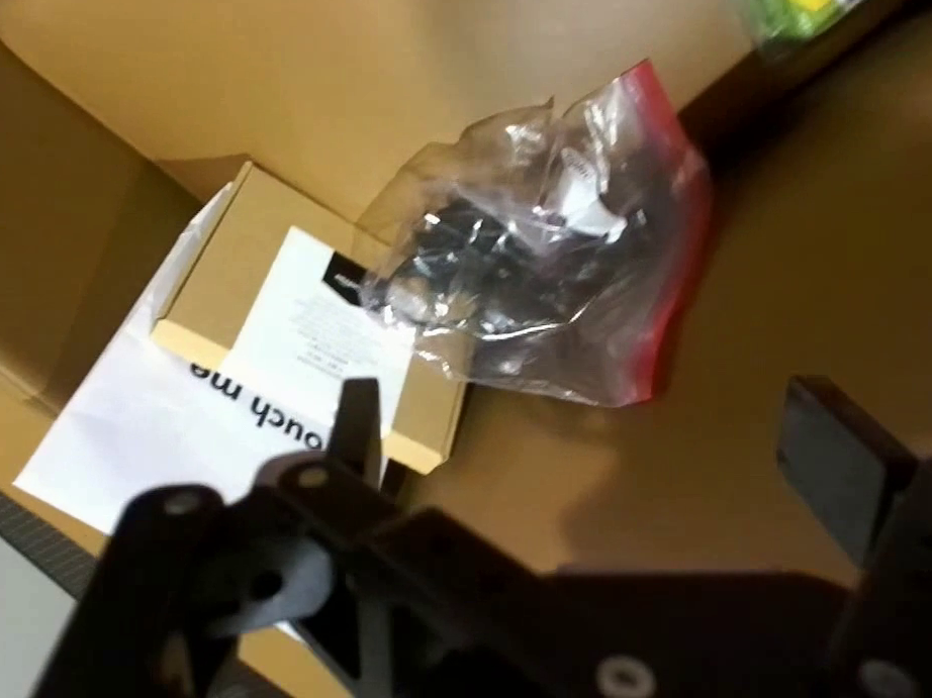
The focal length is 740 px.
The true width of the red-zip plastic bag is 24.8 centimeters.
